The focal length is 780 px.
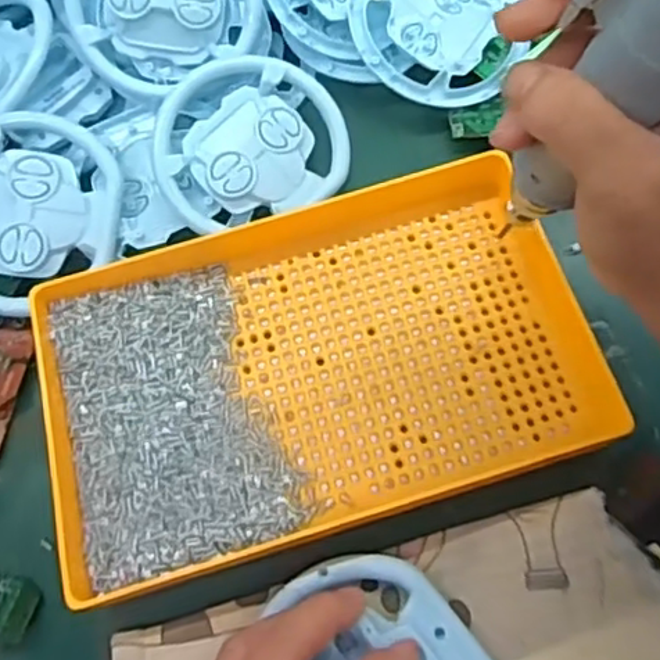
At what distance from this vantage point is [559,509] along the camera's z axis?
0.355 metres

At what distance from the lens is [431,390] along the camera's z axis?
0.375 meters

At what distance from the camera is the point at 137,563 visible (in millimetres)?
350

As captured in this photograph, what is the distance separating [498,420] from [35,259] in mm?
244

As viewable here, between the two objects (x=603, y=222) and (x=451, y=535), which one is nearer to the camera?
(x=603, y=222)

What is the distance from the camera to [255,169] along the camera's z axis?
407 millimetres

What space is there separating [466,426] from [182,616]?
0.150 meters

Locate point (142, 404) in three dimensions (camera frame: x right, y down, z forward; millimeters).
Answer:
(-89, 33, 373)

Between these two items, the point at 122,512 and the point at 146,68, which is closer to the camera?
the point at 122,512

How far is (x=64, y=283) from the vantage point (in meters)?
0.384

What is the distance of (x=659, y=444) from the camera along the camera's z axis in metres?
0.369

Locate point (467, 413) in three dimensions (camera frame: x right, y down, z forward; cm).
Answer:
(6.4, 3.7, 37.0)

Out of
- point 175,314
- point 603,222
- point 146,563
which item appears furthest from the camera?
point 175,314

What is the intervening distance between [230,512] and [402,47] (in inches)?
10.22

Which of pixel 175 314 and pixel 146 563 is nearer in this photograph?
pixel 146 563

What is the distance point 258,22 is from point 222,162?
0.085 metres

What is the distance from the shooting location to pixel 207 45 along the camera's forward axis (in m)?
0.417

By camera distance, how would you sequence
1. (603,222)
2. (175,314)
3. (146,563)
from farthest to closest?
(175,314)
(146,563)
(603,222)

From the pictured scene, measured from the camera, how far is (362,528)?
36.0 centimetres

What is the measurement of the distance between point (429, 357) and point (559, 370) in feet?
0.201

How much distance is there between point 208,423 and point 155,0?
8.91 inches

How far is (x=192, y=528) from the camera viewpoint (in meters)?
0.355

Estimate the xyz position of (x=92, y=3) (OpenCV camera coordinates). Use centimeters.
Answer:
(-13.4, -18.5, 41.6)
